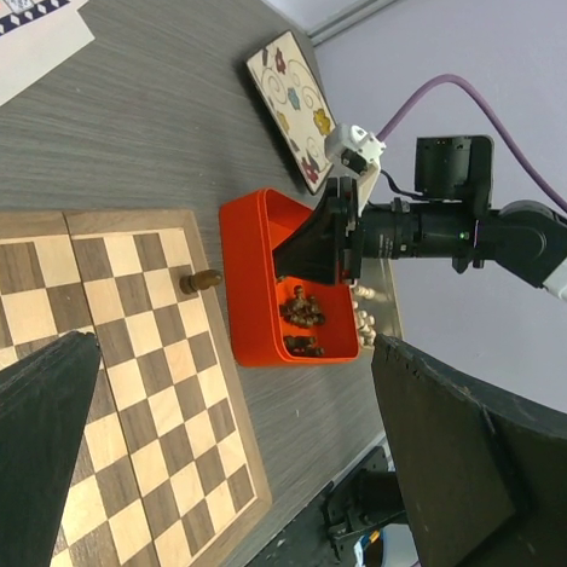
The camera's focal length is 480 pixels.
Input: Seen from the wrist camera, is moving the orange bin near 262,218 toward the checkered wooden board near 168,490 a move to the right or to the left?
Output: left
Input: As the frame is displayed, does the orange bin near 262,218 sit down or up from the checkered wooden board near 168,490?
Output: up
